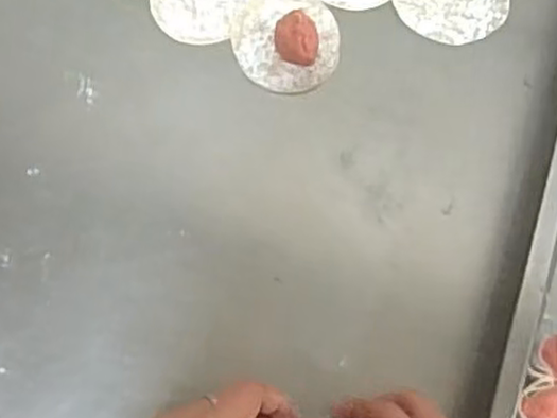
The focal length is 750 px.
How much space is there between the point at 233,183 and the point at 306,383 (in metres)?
0.136

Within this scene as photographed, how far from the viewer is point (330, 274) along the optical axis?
48.4 centimetres

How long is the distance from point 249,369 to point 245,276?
0.190 ft

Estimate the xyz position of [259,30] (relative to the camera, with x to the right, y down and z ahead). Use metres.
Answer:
(-0.014, -0.128, 0.528)

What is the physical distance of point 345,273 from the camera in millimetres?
484

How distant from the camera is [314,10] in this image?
0.532 metres

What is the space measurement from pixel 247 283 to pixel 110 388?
10.6 centimetres

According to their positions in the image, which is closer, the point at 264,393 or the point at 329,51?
the point at 264,393

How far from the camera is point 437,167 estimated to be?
0.509 m

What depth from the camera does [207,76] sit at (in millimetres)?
520

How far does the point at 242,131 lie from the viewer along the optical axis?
511mm

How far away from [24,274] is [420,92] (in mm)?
291

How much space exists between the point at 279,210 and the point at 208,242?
0.051m

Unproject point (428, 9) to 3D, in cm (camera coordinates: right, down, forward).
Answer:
(10.6, -14.4, 53.7)

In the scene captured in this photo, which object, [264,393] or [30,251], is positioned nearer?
[264,393]

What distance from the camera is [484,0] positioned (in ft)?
1.769

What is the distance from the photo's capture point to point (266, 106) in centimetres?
51.4

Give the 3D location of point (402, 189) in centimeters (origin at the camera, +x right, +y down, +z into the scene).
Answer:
(8.0, -1.4, 50.3)

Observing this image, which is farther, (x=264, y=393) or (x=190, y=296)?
(x=190, y=296)

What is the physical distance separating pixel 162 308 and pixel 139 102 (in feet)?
0.471

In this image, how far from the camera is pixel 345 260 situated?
486 mm
